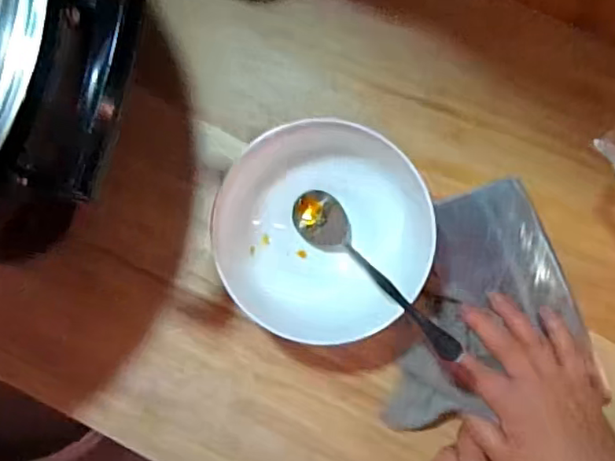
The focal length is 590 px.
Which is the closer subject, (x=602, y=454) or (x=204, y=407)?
(x=602, y=454)

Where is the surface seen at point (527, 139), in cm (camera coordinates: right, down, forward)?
(18.2, -7.5, 49.0)

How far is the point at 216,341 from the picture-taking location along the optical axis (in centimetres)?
49.5

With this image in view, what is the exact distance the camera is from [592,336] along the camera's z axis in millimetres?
480

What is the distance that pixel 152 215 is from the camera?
0.497 meters

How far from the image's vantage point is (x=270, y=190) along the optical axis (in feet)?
1.509

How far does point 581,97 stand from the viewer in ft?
1.576

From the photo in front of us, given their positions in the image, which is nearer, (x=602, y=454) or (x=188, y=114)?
(x=602, y=454)

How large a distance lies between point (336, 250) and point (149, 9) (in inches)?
10.15

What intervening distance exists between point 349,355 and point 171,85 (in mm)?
269

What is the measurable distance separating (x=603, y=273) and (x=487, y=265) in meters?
0.098

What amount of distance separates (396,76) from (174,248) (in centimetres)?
23.6

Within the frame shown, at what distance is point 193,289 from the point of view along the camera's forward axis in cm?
50.0

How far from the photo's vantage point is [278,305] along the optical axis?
1.560ft

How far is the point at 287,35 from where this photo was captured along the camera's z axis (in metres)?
0.493

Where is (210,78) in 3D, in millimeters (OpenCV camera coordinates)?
(-82, -128, 499)

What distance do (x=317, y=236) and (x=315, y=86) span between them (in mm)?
129

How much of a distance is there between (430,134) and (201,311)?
0.242 meters

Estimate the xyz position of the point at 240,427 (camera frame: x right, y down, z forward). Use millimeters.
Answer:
(-55, 162, 487)

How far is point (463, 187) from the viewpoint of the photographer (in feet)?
1.623
